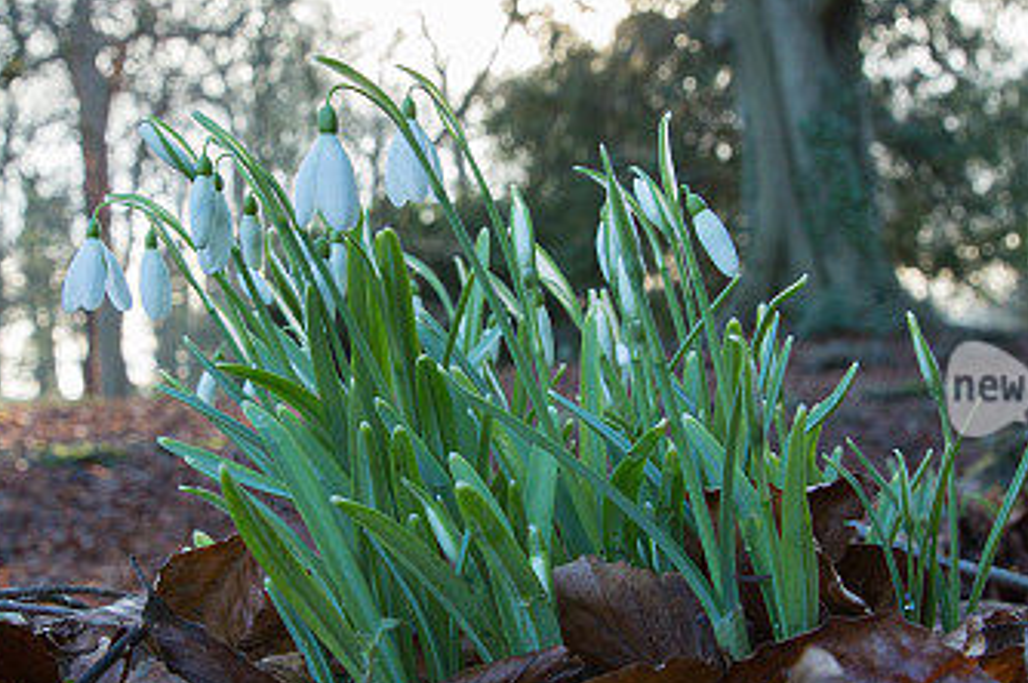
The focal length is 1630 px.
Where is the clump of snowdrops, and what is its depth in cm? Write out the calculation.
Location: (466, 395)
Opposite edges: (90, 235), (811, 543)
Apparent size = √((811 − 90)² + (543 − 235)²) = 784 px
Physical size ≈ 19.5 cm
Depth = focal length × physical size / apparent size = 1630 × 19.5 / 784 = 40.5 cm
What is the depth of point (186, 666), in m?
0.389
